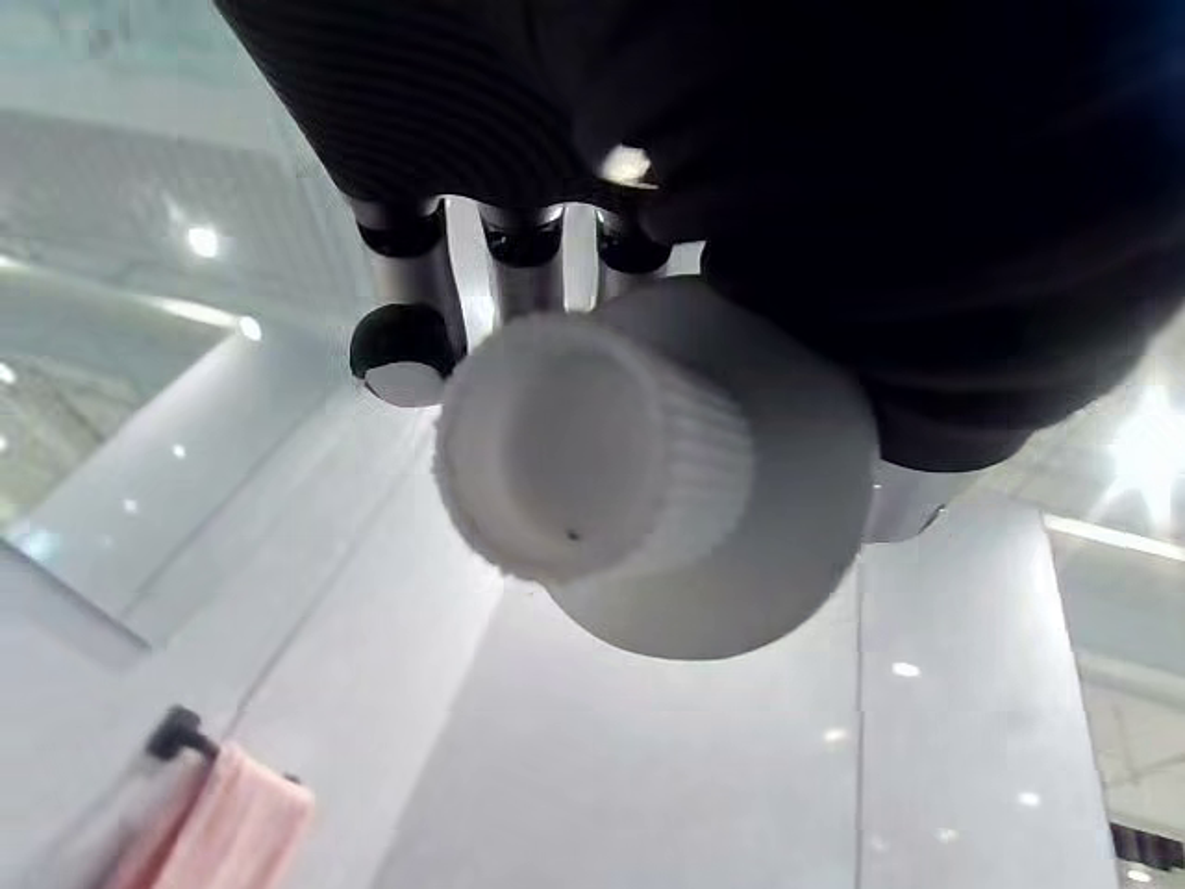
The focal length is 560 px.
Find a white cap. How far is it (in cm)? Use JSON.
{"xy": [593, 465], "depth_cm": 6.4}
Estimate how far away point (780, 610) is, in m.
0.075
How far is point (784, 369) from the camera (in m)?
0.075
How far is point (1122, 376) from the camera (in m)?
0.068
